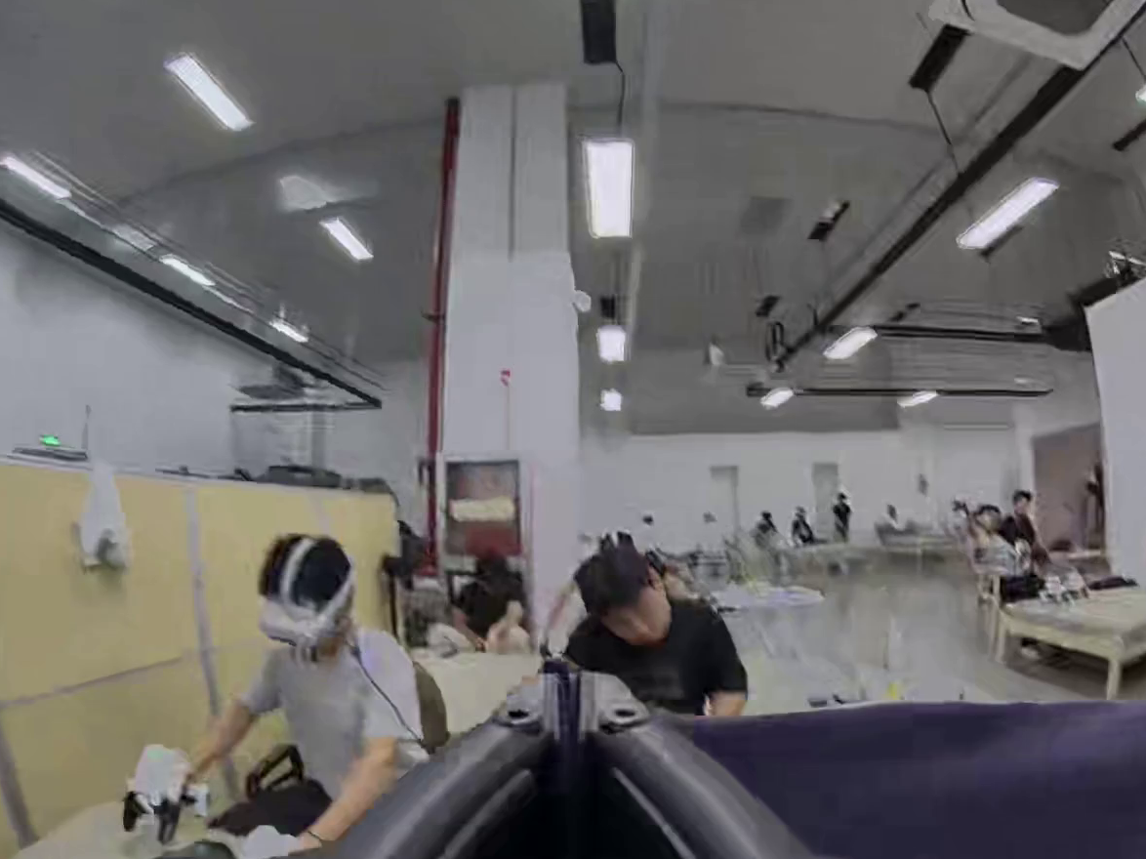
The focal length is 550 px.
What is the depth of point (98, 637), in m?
1.24
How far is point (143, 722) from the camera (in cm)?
134.2
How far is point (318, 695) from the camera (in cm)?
122.6
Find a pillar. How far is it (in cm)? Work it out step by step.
Location: (513, 349)
Endpoints: (446, 348), (579, 353)
Size in the image = √((579 - 446)² + (353 - 348)²) = 133 px
Real size ≈ 106.0 cm
Depth = focal length · real size / size in the image = 550 · 106.0 / 133 = 438.3 cm
